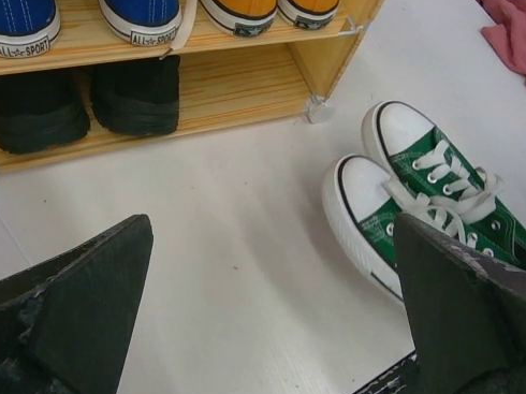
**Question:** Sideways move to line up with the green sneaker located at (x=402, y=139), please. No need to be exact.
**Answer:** 13 cm to the right

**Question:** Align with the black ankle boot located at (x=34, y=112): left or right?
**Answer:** left

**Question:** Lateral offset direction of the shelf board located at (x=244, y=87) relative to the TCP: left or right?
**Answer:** left

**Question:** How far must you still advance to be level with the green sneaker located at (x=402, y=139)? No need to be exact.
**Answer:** about 21 cm

